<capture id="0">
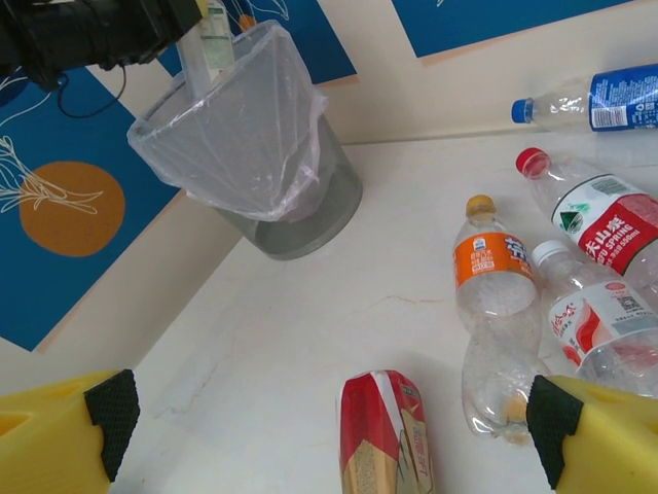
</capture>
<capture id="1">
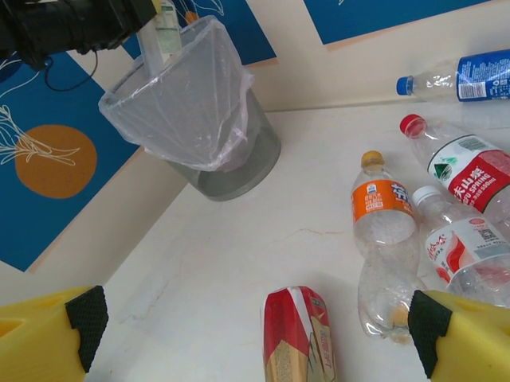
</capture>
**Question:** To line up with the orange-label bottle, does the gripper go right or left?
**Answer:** Right.

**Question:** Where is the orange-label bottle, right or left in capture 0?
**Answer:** Right.

